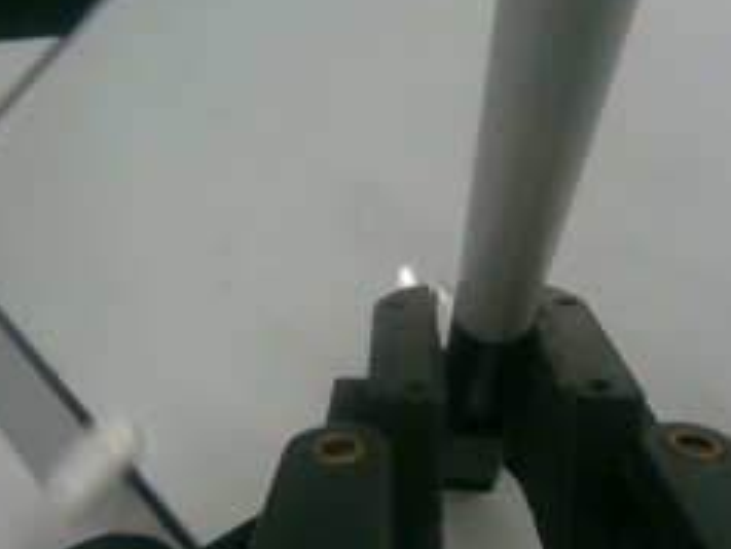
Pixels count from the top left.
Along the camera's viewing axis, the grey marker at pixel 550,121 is 6 cm out.
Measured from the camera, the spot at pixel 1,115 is 21 cm away.
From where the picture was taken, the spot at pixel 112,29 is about 21 cm away.
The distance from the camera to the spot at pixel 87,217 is 18 cm.
